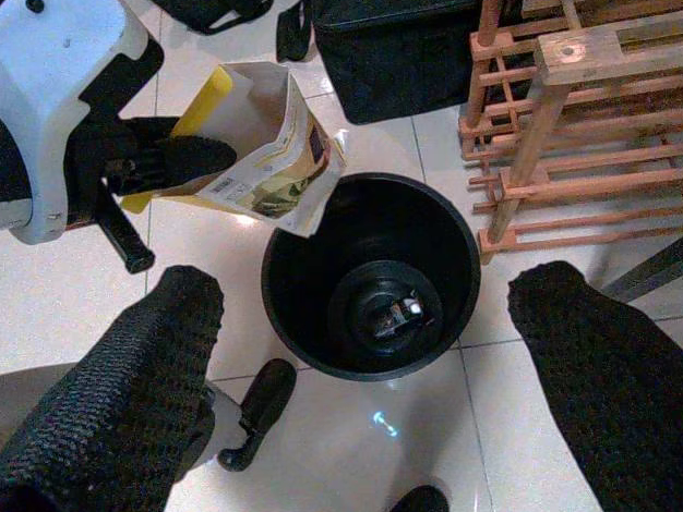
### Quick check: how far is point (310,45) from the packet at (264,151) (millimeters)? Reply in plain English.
The actual distance between point (310,45) and the packet at (264,151) is close to 701 mm.

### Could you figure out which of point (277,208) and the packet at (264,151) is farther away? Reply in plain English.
In terms of distance to the camera, between point (277,208) and the packet at (264,151) the larger belongs to point (277,208).

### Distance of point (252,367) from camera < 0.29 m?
no

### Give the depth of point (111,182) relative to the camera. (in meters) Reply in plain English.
Measured from the camera, point (111,182) is 0.204 m away.

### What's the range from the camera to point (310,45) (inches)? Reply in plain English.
The camera is separated from point (310,45) by 34.0 in.

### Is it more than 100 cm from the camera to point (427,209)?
no

